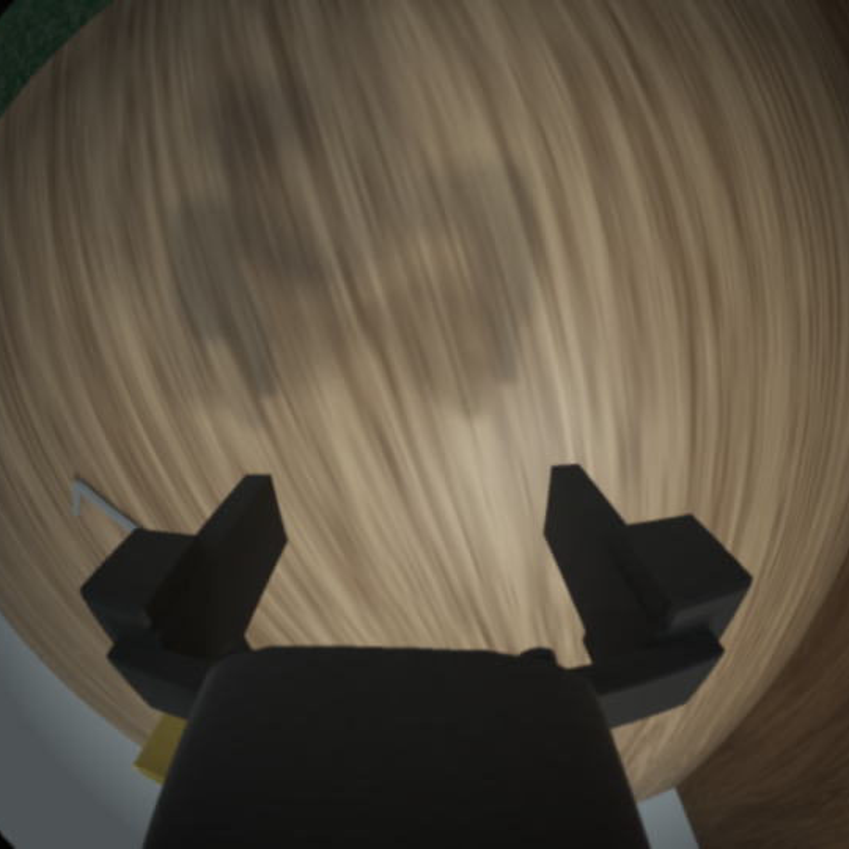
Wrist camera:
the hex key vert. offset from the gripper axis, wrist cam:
33mm down
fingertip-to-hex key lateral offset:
182mm to the left
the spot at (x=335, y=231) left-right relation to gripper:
left
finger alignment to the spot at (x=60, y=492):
233mm to the left, then 34mm down
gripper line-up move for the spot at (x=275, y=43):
56mm to the left, then 171mm up
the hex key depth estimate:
144mm
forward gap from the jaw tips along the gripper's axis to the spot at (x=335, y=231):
45mm
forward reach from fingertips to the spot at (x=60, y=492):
45mm
